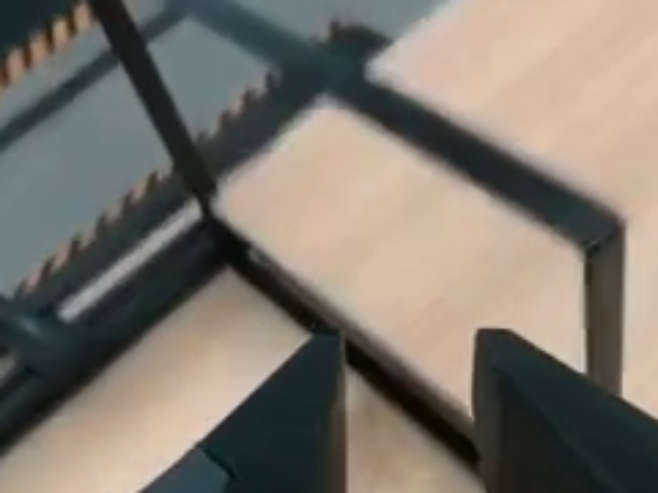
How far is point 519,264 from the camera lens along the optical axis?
317 millimetres

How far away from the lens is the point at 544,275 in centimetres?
31.2

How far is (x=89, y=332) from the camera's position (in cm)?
37.7

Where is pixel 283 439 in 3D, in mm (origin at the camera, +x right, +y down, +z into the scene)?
(-4, 16, 76)

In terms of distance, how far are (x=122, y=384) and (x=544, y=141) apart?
0.661 feet

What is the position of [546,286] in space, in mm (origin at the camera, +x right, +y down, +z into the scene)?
(75, 14, 309)

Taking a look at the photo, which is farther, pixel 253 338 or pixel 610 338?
pixel 253 338

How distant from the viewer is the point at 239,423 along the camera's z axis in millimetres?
80

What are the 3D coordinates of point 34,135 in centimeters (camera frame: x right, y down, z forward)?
(-63.2, -23.9, 189.1)

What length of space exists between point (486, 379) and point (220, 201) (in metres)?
0.281

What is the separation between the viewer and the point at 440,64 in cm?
39.3

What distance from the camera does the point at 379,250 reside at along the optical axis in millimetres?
335

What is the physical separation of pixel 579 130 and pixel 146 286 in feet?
0.635

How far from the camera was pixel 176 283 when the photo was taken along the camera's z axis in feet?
1.291

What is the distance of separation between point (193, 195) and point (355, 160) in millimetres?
70

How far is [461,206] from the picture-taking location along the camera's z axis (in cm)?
33.9

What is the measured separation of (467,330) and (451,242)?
0.130ft

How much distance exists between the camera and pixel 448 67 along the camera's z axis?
390mm

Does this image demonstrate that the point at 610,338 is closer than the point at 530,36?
Yes

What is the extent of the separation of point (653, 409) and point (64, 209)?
1581mm
